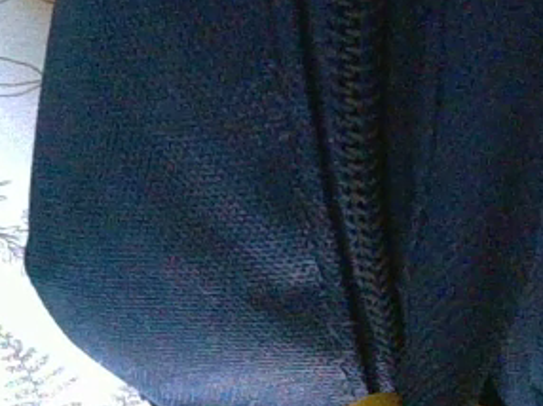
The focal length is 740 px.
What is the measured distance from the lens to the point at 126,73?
0.104 metres

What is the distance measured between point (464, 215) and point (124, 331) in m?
0.066

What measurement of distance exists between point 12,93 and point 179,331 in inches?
2.45

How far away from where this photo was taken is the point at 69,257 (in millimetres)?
123

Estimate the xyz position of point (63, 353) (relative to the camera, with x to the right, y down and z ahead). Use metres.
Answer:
(-0.049, 0.036, 0.191)

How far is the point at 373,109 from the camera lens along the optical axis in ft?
0.284

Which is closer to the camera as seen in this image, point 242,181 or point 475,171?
point 475,171

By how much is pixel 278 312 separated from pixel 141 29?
43 millimetres

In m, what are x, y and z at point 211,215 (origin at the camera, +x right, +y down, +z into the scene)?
(-0.008, 0.002, 0.106)

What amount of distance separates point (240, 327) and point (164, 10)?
0.152 feet

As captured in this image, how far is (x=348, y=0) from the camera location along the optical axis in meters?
0.082

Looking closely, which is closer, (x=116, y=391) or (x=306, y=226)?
(x=306, y=226)

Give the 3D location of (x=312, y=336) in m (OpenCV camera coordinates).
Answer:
(0.006, 0.019, 0.107)

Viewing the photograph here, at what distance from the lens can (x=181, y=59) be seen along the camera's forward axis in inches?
3.90

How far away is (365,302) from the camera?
10.0cm

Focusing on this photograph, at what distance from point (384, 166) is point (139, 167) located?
0.037m

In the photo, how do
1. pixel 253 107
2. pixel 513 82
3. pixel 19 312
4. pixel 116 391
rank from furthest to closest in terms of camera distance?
pixel 116 391
pixel 19 312
pixel 253 107
pixel 513 82

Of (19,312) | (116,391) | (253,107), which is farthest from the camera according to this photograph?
(116,391)

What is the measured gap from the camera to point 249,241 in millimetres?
105

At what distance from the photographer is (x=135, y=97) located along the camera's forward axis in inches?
4.12

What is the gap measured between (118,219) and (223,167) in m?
0.021

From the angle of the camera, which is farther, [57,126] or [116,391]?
[116,391]

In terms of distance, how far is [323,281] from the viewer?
0.102m
